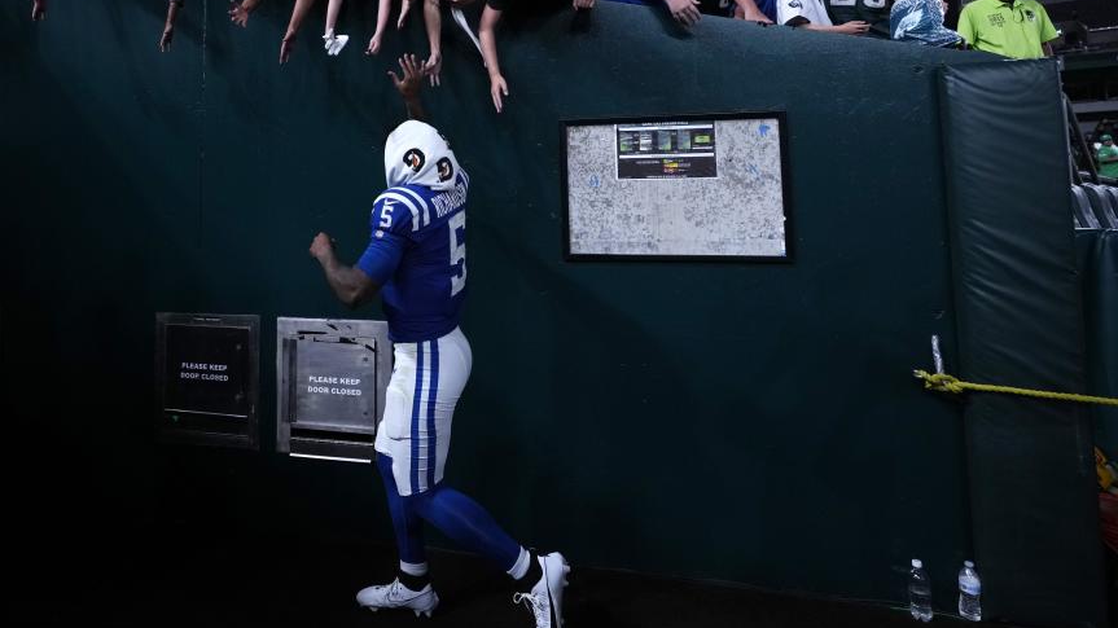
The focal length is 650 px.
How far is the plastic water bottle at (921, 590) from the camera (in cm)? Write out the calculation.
Opposite edges: (915, 558), (923, 622)
Physical size ≈ 25.9 cm
Apparent size = √((923 − 915)² + (622 − 558)²) = 64 px
Distance = focal length × physical size / apparent size = 650 × 25.9 / 64 = 263.0 cm
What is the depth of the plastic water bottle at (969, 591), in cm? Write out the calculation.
Opposite edges: (970, 560), (969, 621)
Physical size ≈ 23.8 cm
Apparent size = √((970 − 969)² + (621 − 560)²) = 61 px
Distance = focal length × physical size / apparent size = 650 × 23.8 / 61 = 253.6 cm
